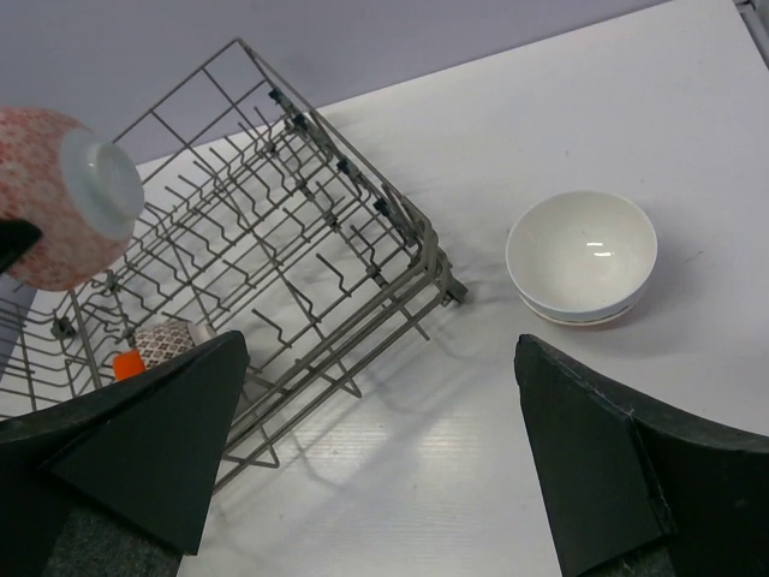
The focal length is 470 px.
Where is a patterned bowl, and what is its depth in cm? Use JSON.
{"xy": [67, 180], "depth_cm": 25.8}
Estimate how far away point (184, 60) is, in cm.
66.4
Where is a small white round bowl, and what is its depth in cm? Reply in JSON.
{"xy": [583, 247], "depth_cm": 44.4}
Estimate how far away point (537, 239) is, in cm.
43.1
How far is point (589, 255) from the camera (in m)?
0.45
